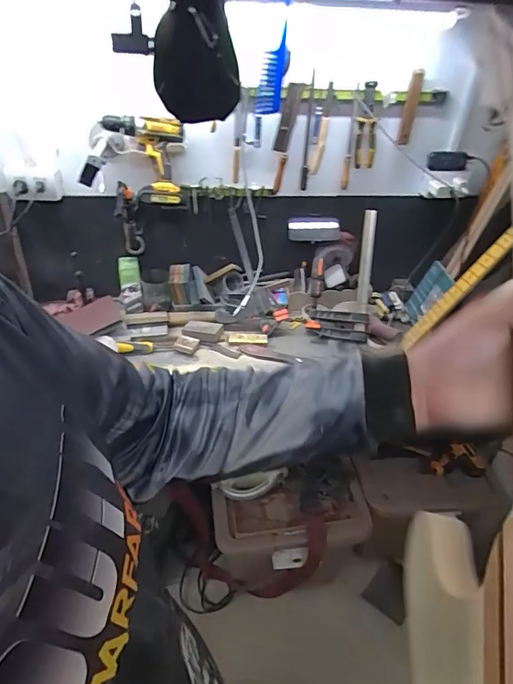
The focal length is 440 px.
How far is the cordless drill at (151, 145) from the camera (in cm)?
106.1
